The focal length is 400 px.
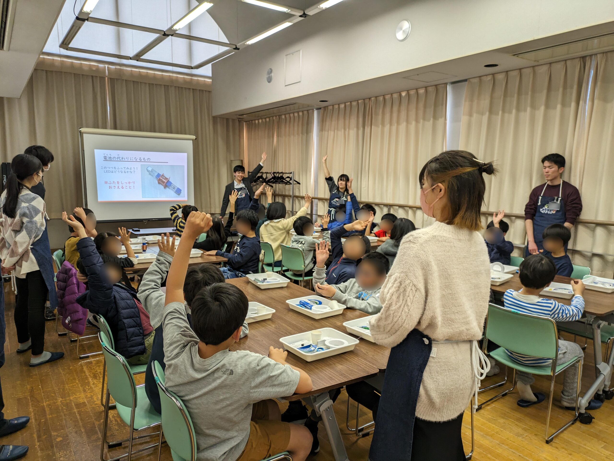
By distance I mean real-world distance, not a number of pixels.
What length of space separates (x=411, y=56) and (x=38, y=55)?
388cm

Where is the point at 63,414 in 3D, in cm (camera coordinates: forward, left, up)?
(257, 154, -117)

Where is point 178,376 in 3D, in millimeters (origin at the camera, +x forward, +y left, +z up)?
(1339, 427, -485)

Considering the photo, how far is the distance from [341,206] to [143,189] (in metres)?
3.97

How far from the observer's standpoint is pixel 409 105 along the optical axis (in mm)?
5652

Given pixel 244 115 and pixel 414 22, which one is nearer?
pixel 414 22

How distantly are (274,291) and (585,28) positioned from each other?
3049mm

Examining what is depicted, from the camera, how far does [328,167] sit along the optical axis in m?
7.09

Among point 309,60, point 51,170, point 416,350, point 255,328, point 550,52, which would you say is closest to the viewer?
point 416,350

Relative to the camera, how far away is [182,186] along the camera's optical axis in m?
8.14

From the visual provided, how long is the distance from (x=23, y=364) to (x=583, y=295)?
419 cm

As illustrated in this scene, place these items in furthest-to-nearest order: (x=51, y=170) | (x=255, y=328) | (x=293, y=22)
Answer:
(x=51, y=170) > (x=293, y=22) > (x=255, y=328)

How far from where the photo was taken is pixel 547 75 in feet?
13.8

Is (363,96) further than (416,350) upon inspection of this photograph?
Yes

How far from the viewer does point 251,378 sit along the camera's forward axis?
4.37 ft

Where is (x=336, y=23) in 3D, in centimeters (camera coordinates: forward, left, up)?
(521, -38, 267)

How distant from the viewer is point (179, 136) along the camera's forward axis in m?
7.97

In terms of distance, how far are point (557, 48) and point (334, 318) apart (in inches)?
128

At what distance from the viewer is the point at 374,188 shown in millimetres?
6262

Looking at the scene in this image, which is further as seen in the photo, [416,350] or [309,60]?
[309,60]

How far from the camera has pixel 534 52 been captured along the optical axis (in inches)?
147

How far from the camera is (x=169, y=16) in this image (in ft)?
25.2

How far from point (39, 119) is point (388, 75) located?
20.1 ft
